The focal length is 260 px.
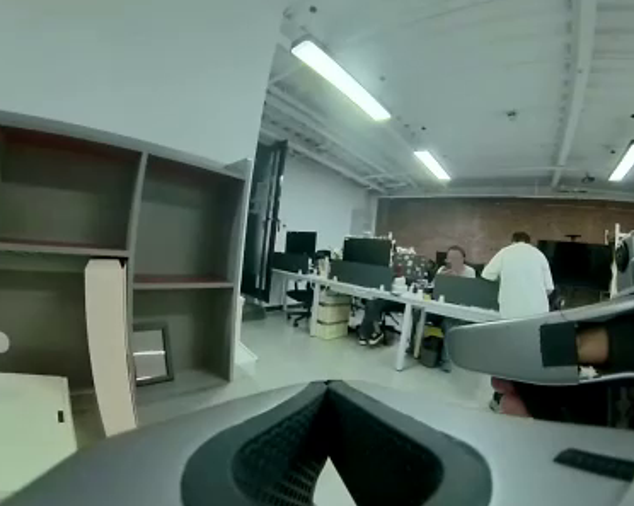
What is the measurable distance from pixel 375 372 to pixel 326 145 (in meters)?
3.23

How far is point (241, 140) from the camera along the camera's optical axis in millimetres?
732

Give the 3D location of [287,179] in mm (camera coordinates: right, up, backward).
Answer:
(-454, 1121, -3837)

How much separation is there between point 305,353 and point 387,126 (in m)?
2.78

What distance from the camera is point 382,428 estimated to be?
72 mm

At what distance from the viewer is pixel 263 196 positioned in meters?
3.42

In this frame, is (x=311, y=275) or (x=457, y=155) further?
(x=457, y=155)

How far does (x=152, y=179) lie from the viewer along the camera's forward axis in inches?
22.21

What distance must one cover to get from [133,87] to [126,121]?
8.9cm

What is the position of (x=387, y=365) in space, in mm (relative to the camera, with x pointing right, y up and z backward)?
(713, -1135, -2412)

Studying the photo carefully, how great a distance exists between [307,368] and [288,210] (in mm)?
2446

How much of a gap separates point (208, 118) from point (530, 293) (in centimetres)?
215.7

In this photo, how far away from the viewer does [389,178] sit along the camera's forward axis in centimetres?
473.8

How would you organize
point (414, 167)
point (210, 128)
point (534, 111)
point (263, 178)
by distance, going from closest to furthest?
point (210, 128), point (534, 111), point (263, 178), point (414, 167)

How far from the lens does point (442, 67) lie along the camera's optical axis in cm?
187.9

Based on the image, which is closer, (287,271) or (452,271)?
(452,271)

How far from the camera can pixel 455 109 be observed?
2.47 meters

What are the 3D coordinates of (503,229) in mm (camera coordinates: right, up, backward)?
(3373, 450, -4058)

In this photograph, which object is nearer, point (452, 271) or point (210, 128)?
point (210, 128)

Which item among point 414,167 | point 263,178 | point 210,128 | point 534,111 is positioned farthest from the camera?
point 414,167

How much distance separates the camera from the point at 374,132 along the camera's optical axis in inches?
130.03

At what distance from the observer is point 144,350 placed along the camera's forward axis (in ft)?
1.84

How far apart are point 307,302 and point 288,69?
106.81 inches
